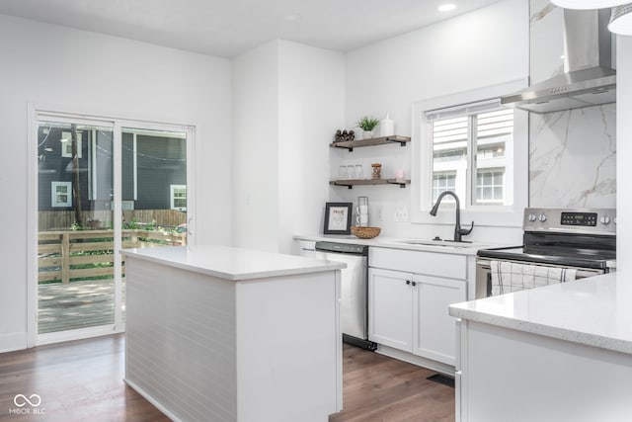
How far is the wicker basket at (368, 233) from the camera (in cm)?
434.0
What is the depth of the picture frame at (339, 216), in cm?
486.7
